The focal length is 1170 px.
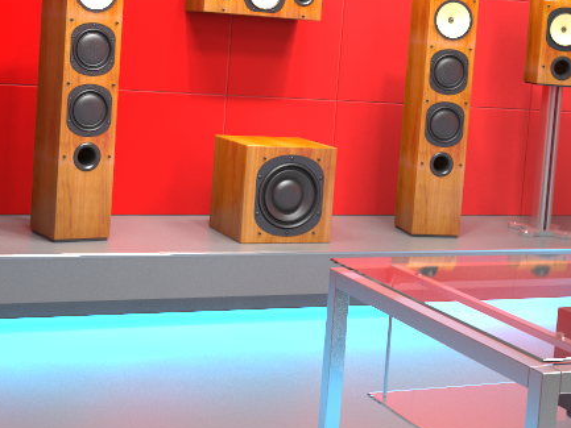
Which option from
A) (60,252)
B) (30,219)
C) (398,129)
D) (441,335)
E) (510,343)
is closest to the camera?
(510,343)

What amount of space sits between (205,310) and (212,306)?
3 cm

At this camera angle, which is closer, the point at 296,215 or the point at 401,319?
the point at 401,319

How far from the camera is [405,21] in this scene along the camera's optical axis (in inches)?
199

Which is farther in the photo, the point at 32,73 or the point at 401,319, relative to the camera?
the point at 32,73

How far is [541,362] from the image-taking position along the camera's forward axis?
1.27 meters

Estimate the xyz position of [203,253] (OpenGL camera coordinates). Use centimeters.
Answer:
(-28, -13, -403)

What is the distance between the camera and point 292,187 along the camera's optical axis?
4.31 meters

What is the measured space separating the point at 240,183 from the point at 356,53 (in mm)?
1041

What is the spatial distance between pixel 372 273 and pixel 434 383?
6.43 feet

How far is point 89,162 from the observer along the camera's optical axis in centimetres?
409

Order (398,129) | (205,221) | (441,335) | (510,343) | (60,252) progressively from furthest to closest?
(398,129), (205,221), (60,252), (441,335), (510,343)

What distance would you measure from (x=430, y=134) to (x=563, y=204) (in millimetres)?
1240

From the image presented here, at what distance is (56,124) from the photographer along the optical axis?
402 centimetres

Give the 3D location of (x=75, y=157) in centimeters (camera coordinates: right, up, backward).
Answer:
(-71, 20, -403)

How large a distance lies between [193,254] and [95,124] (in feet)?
1.85

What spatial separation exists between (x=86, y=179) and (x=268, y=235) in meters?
0.69

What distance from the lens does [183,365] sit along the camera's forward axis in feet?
11.8

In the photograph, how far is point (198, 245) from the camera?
13.7ft

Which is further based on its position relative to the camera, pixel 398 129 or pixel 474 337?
pixel 398 129

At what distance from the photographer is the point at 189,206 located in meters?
4.82

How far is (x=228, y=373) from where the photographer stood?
3.54m

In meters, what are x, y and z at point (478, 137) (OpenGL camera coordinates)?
(0.88, 0.35, -5.30)
